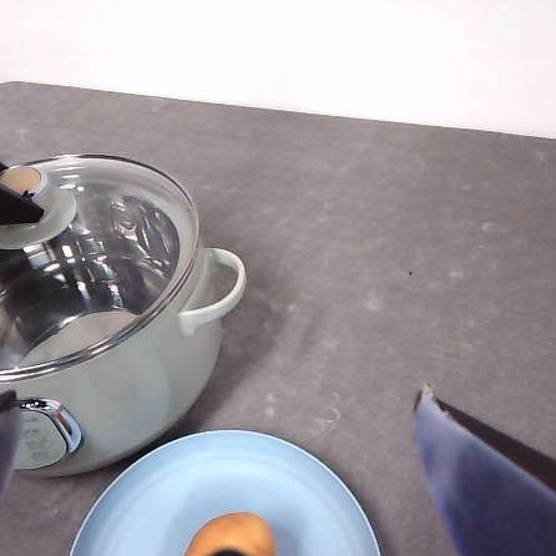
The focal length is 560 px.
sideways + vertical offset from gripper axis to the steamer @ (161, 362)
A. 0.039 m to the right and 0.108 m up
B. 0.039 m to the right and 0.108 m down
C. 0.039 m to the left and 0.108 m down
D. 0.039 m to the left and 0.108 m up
C
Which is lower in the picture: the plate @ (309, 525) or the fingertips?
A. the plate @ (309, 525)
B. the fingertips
A
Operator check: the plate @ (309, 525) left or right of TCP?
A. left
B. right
B
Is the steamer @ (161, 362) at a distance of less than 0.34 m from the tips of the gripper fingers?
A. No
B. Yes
B
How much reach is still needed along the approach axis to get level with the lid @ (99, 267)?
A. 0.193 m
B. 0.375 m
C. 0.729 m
B
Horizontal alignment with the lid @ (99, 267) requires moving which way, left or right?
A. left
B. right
A
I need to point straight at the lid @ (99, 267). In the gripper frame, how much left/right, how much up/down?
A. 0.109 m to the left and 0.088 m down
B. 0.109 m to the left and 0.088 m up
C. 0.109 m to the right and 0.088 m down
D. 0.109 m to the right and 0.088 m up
A
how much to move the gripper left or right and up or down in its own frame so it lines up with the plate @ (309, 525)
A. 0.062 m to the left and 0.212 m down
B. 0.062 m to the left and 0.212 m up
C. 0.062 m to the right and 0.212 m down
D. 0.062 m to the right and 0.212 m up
C
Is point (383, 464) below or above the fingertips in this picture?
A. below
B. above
A
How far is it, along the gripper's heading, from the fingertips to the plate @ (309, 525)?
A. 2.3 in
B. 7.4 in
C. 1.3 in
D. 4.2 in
B
